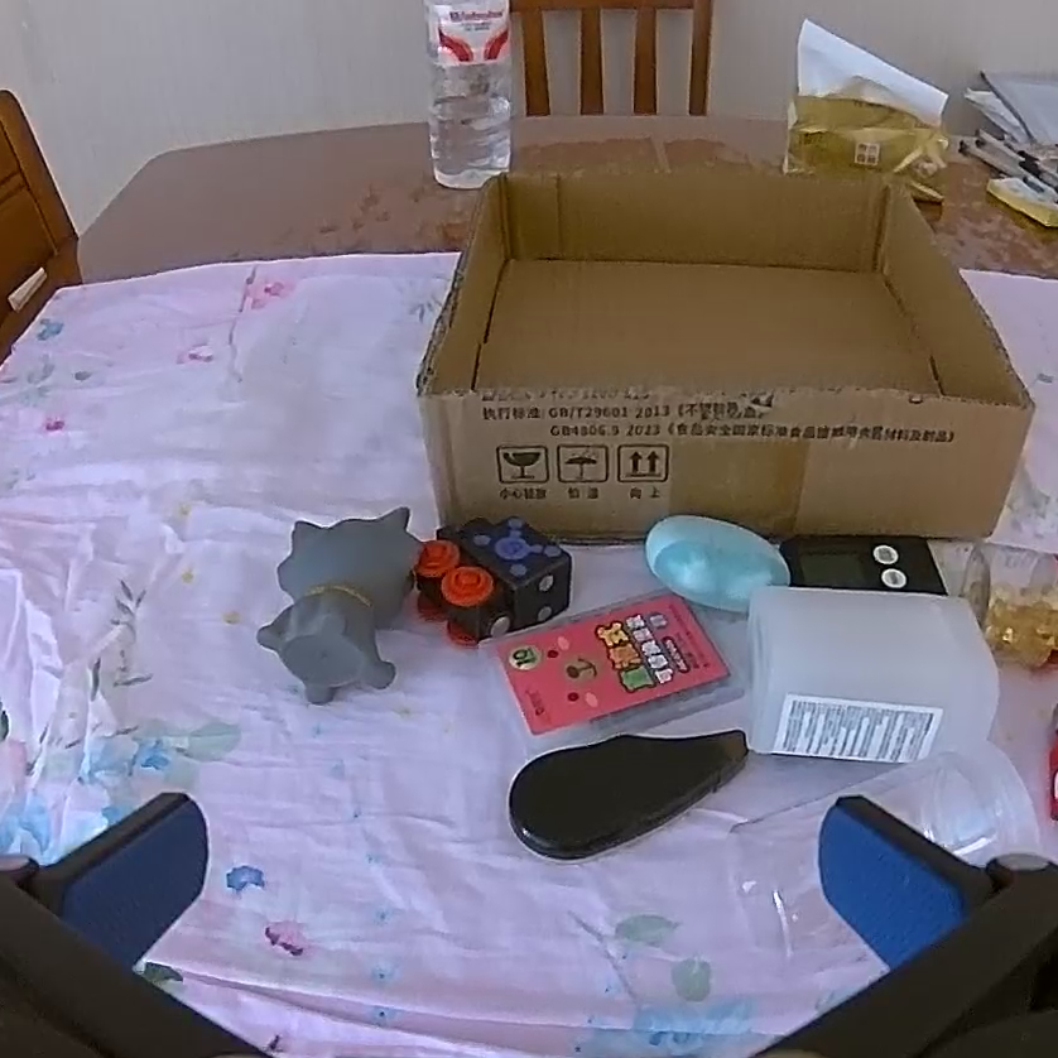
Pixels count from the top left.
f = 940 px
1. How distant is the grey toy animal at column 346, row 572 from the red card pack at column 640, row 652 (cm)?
approx. 11.5 centimeters
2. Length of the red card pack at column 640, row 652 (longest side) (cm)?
approx. 7.8 centimeters
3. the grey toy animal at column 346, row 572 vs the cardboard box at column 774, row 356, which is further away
the cardboard box
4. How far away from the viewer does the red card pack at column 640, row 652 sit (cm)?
approx. 35.2 centimeters
